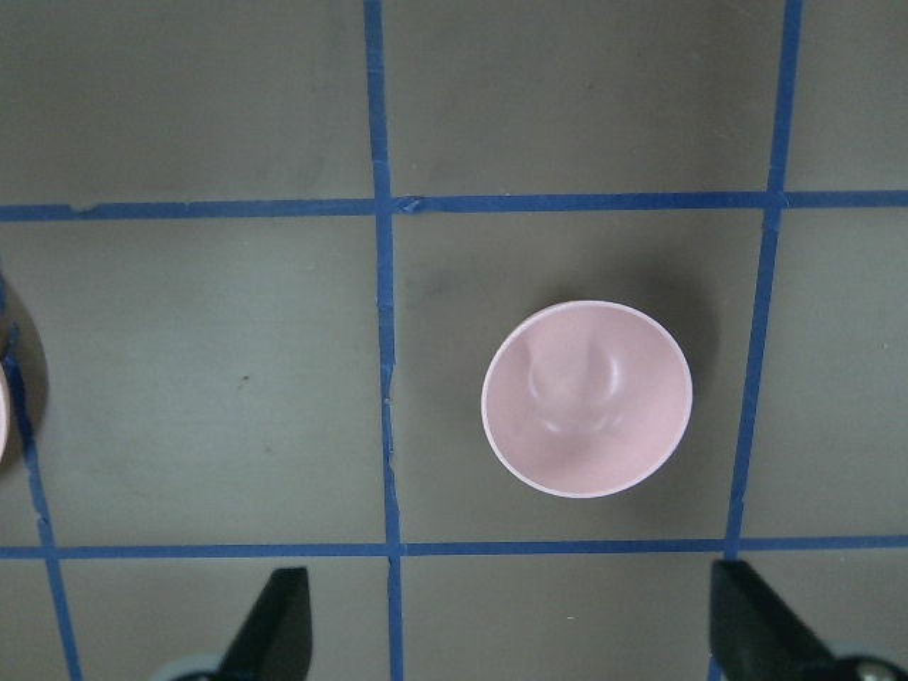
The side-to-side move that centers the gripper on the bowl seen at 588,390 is 0.070 metres to the right.
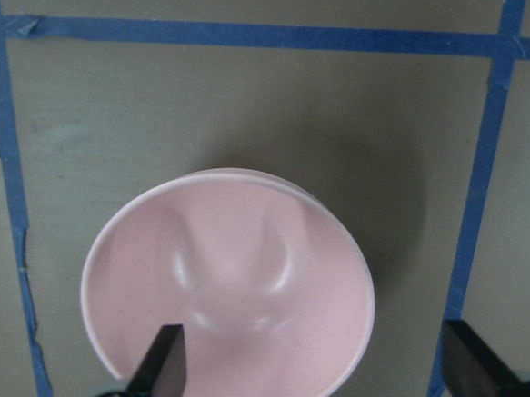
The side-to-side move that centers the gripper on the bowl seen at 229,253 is 0.038 metres to the left.
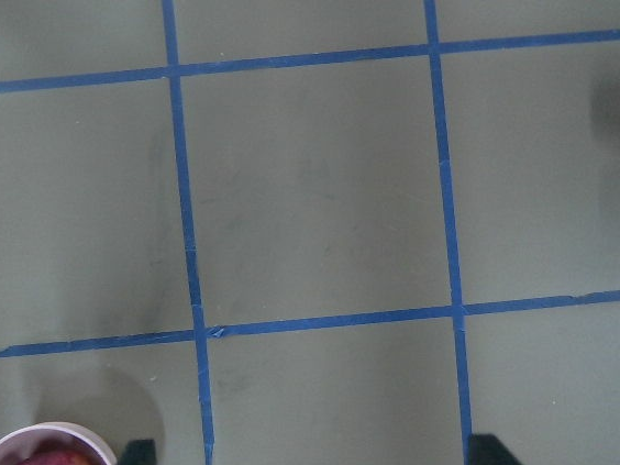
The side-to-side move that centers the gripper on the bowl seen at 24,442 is 0.225 metres to the left.
